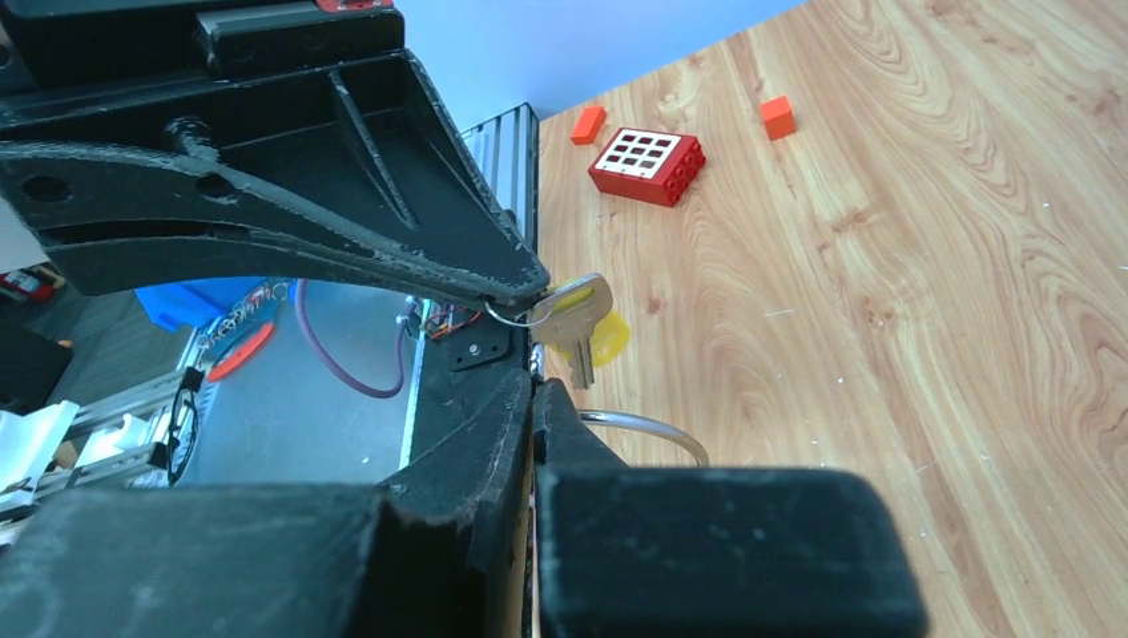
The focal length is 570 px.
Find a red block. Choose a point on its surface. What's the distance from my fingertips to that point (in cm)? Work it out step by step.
Where the fingertips would meet: at (535, 385), depth ≈ 14.9 cm
Red block: at (644, 169), depth ≈ 54.5 cm
Forward = object depth - fingertip depth = 54.5 - 14.9 = 39.6 cm
Right of the fingertips ≈ 8.8 cm
Down from the fingertips ≈ -15.8 cm
Straight-line distance = √(forward² + right² + down²) = √(39.6² + 8.8² + (-15.8)²) = 43.5 cm
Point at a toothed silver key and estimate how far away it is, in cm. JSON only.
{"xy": [573, 309], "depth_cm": 15.2}
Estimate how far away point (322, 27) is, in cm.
14.5
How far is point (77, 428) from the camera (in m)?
0.85
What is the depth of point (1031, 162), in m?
0.41
